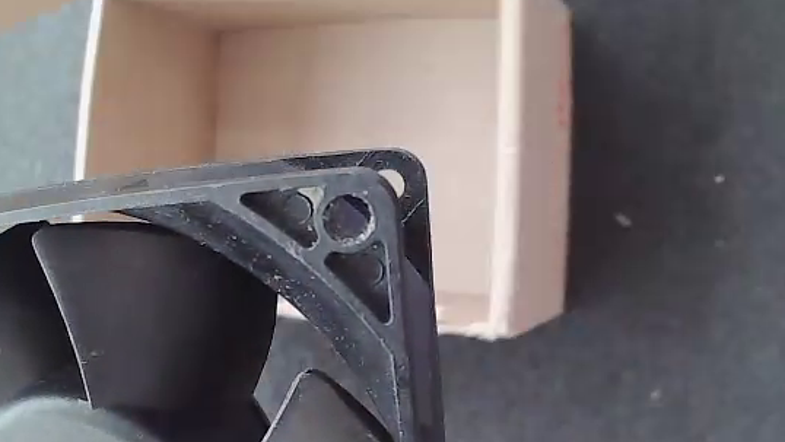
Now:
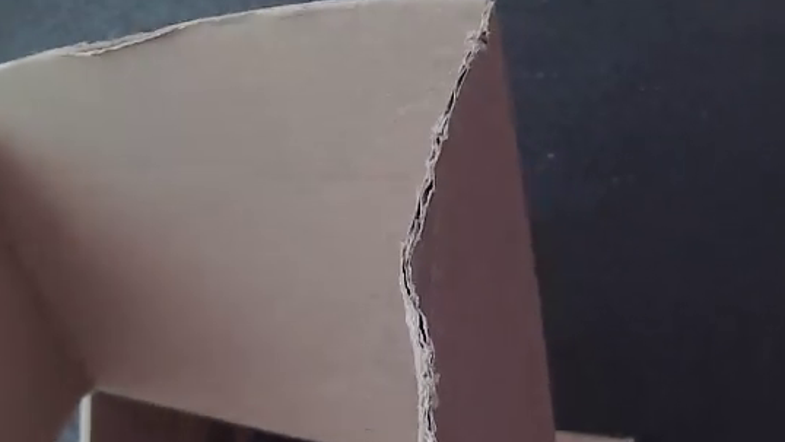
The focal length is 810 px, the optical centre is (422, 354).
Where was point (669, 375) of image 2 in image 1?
out of view
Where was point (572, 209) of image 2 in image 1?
out of view
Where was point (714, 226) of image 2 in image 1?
out of view
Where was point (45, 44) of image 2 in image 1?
out of view
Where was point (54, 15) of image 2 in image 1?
out of view
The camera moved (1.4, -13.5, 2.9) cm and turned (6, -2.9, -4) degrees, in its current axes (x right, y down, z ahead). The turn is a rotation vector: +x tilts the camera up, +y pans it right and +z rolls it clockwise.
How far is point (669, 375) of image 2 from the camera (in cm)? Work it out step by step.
Match in image 1: out of view, so can't triangulate
Depth ~ 27.2 cm
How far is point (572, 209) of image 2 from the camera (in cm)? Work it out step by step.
Match in image 1: out of view, so can't triangulate
Depth ~ 28.6 cm
